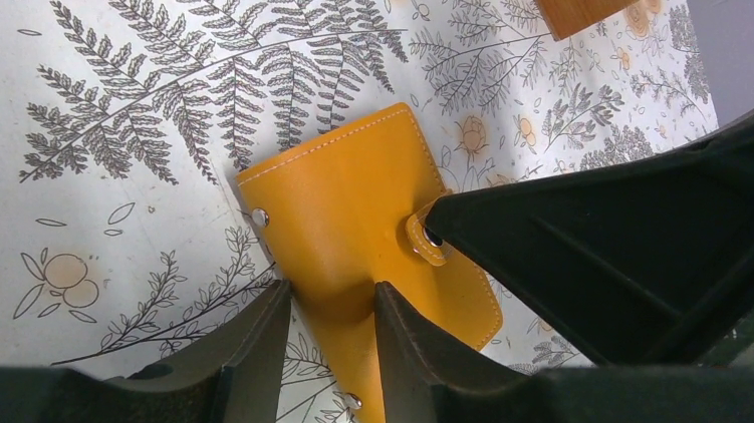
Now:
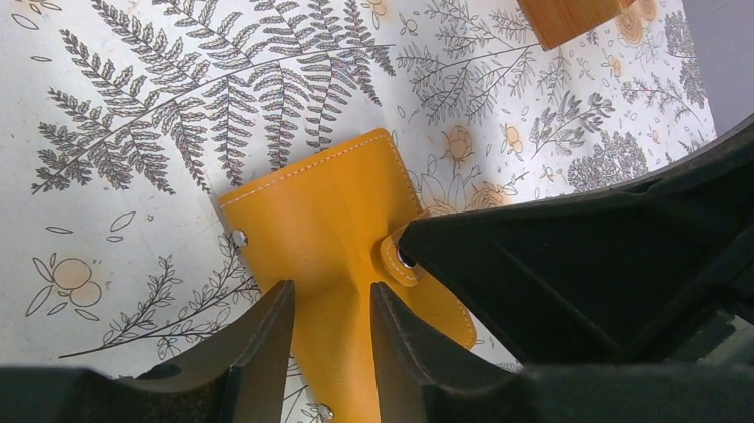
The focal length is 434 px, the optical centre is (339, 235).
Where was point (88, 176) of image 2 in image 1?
[83, 163]
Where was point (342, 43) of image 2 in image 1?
[354, 26]
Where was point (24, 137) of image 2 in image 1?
[11, 119]
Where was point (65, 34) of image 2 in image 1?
[57, 6]
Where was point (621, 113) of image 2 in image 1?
[630, 107]
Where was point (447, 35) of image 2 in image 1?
[459, 21]
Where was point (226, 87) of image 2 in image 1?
[232, 69]
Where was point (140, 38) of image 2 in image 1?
[139, 13]
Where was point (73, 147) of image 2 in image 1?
[66, 131]
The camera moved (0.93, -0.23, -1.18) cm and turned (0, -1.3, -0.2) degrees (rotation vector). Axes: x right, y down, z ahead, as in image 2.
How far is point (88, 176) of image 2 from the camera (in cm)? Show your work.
Same point in image 1: (83, 163)
Lens distortion: small
Corrected for the turn = (83, 163) rotated by (0, 1.3, 0.2) degrees = (96, 163)
Shift in y = 163 − 176 = -13 px
Pixels from centre = 163 − 235 = -72 px
Depth = (focal length × move down − pixels from centre × move ahead) / shift = (434 × (-0.23) − (-72) × (-1.18)) / (-13) = (-99.82 − 84.96) / (-13) = -184.78 / (-13) = 14.2 cm
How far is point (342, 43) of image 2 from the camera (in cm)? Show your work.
Same point in image 1: (354, 26)
Lens distortion: small
Corrected for the turn = (354, 26) rotated by (0, 1.3, 0.2) degrees = (365, 26)
Shift in x = 365 − 342 = 23 px
Pixels from centre = 365 − 339 = 26 px
Depth = (focal length × move right − pixels from centre × move ahead) / shift = (434 × 0.93 − 26 × (-1.18)) / 23 = (403.62 − (-30.68)) / 23 = 434.3 / 23 = 18.9 cm
